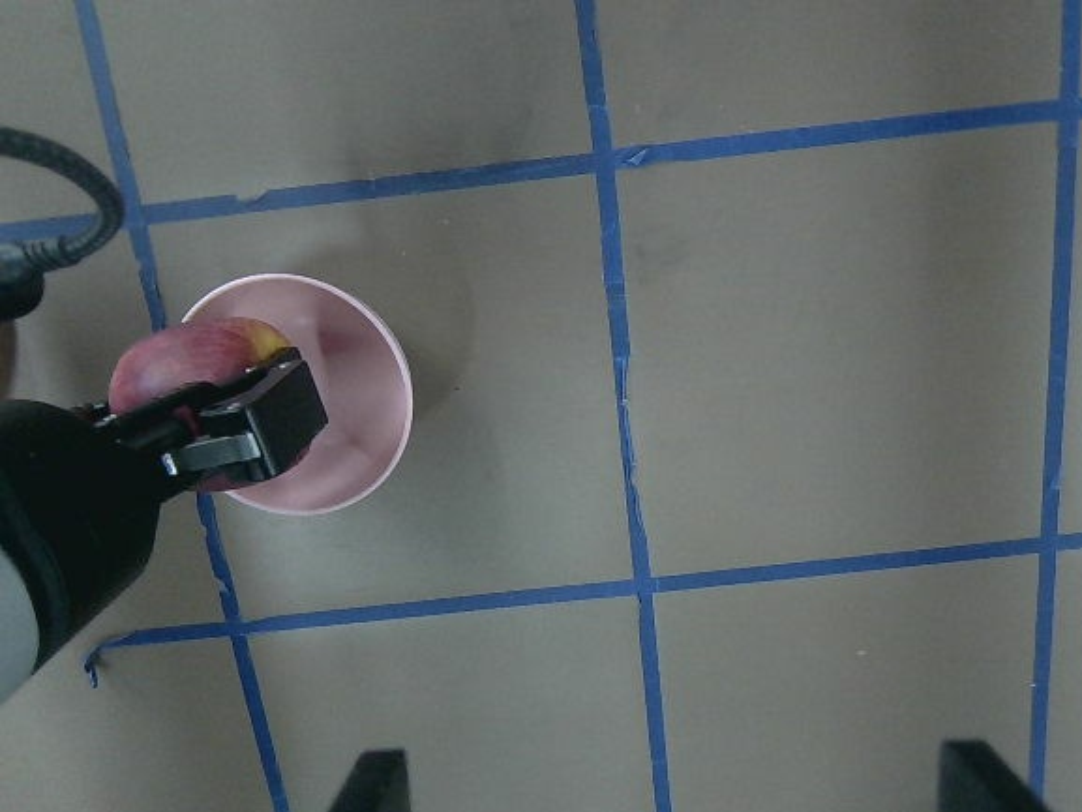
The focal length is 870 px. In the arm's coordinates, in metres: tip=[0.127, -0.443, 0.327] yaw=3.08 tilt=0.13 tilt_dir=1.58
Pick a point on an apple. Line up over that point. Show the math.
Apple: pixel (214, 351)
Where the gripper would land: (623, 422)
Offset right in the picture: about -0.171 m
Offset up in the picture: about 0.057 m
Picture right, in the arm's axes = (cos(yaw), sin(yaw)) = (cos(3.08), sin(3.08)) = (-0.998, 0.062)
Picture up, in the arm's axes = (-sin(yaw), cos(yaw)) = (-0.062, -0.998)
Move = offset right * picture right + offset up * picture up = -0.171 * (-0.998, 0.062) + 0.057 * (-0.062, -0.998) = (0.167, -0.067) m
Goal = tip + move = (0.127, -0.443) + (0.167, -0.067) = (0.294, -0.510) m
Distance to move = sqrt(0.167^2 + (-0.067)^2) = 0.180 m
Lined up to begin with (within 0.02 m)? 0.180 >= 0.02, so no
